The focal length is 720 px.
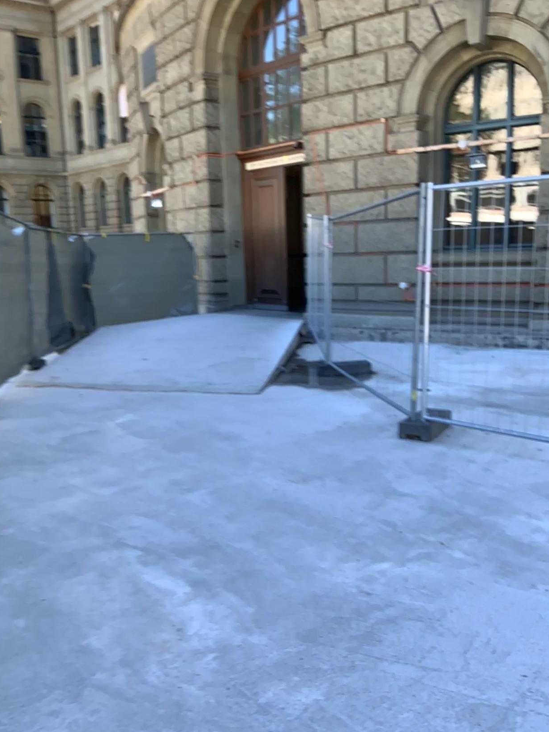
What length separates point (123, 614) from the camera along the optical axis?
2.87 meters

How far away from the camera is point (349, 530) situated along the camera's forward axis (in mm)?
3771

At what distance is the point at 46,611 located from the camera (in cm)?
290

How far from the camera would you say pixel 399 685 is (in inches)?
93.1

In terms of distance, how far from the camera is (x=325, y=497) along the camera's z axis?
4305 mm

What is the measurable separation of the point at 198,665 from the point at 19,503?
2.11 meters

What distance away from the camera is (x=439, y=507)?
412 centimetres

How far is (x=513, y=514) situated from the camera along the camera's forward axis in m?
3.98

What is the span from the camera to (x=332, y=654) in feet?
8.38

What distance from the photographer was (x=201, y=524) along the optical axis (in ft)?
12.7

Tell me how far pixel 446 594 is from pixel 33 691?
167 cm

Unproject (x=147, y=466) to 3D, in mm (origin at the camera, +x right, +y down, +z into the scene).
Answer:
(-871, 697, 4914)

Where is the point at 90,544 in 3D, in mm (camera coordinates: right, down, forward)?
(-928, 902, 3602)

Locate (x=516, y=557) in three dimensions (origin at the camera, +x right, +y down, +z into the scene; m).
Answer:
(1.16, 0.92, 3.40)
